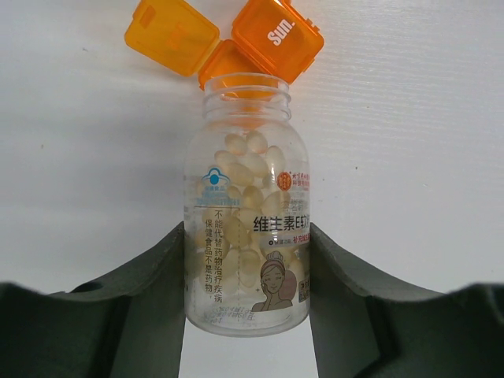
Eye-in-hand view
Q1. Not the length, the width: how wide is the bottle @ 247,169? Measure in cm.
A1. I'd estimate 4.9 centimeters.

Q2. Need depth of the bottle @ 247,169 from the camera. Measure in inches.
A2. The camera is 4.4 inches from the bottle @ 247,169.

